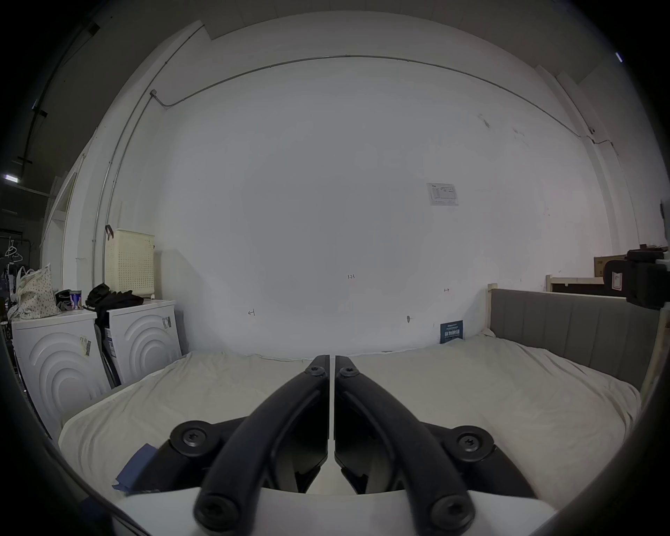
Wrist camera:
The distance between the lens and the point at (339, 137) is 1.21 metres.
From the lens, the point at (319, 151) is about 1.21 metres away.
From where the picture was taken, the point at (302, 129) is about 1.22 metres away.
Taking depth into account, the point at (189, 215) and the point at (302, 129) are 1.08 metres apart.
